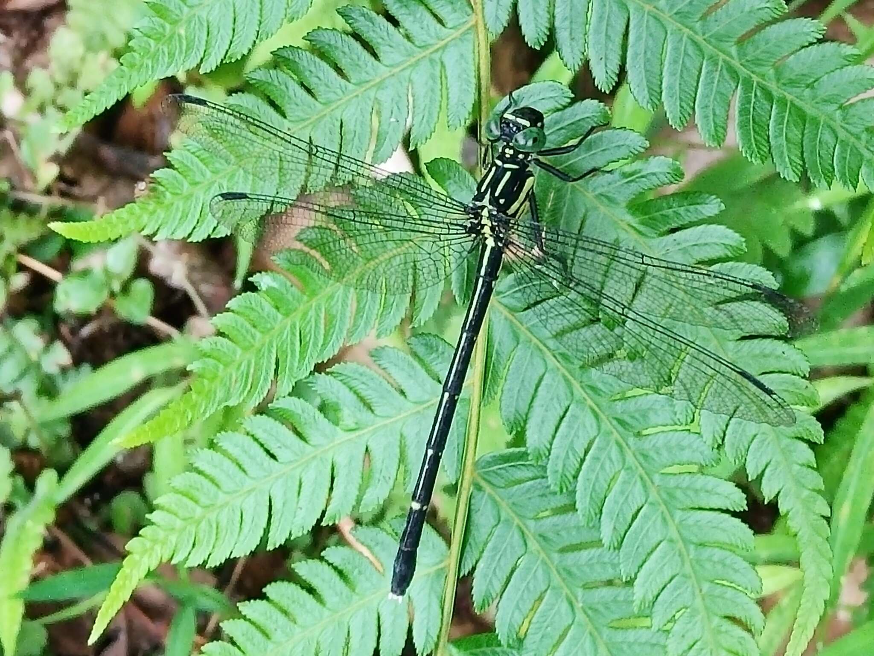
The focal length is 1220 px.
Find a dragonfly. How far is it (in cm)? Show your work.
Position in the image: (494, 234)
Edge pixels: (179, 125), (791, 409)
Apparent size = √((791 - 179)² + (409 - 125)²) = 675 px
Actual size ≈ 8.6 cm
Distance from the camera = focal length · actual size / apparent size = 1220 · 8.6 / 675 = 15.5 cm
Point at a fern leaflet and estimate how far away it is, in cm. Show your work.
Position in the image: (295, 467)
Edge pixels: (95, 622), (449, 357)
Apparent size = √((449 - 95)² + (622 - 357)²) = 442 px
Actual size ≈ 5.5 cm
Distance from the camera = focal length · actual size / apparent size = 1220 · 5.5 / 442 = 15.2 cm
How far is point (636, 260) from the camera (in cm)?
14.9
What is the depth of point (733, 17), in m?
0.142
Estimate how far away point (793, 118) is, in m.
0.139
